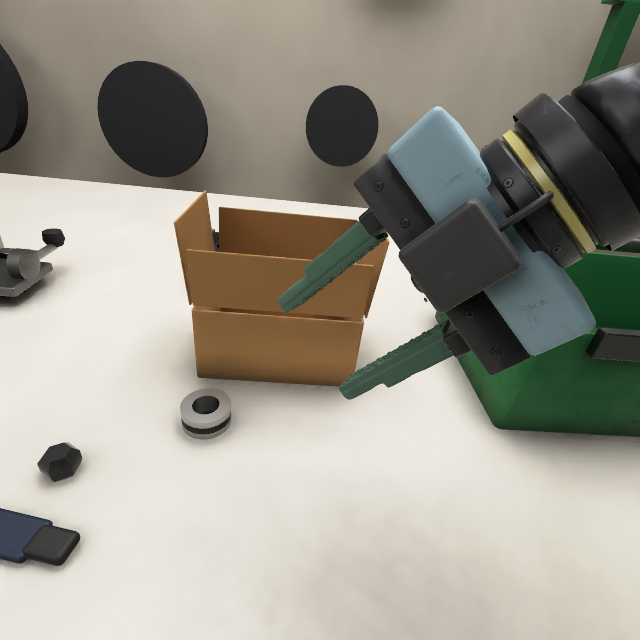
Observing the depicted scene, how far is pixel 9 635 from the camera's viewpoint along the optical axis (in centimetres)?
22.8

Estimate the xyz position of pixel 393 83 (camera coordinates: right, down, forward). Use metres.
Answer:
(0.275, -0.885, 1.431)

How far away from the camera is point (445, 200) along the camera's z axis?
162 mm

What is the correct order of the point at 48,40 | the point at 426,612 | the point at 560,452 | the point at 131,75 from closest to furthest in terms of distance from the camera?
the point at 426,612 → the point at 560,452 → the point at 131,75 → the point at 48,40

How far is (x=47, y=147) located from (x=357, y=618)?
6.224 ft

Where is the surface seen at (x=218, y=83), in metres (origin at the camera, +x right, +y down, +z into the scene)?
(-0.376, -0.877, 1.418)

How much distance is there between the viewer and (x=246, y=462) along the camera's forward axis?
1.141ft

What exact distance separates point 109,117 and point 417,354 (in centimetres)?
153.2

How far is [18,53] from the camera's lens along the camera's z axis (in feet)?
4.451

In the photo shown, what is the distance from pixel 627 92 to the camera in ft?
0.408

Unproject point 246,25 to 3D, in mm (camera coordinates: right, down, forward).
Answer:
(-256, -1025, 1330)

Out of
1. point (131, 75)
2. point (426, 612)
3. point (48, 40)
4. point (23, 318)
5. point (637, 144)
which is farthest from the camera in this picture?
point (48, 40)

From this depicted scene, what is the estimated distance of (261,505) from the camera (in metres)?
0.314

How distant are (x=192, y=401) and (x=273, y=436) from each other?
0.087m

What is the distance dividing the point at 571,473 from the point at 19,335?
0.637 metres

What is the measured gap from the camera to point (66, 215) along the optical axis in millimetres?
841

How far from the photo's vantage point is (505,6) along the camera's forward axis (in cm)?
131.9

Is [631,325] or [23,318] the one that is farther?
[631,325]

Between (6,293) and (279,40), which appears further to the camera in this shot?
(279,40)

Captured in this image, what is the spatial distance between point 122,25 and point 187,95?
357mm

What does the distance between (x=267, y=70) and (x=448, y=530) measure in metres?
1.566

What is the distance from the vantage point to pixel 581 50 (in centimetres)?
139.0

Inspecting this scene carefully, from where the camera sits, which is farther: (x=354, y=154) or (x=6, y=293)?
(x=354, y=154)
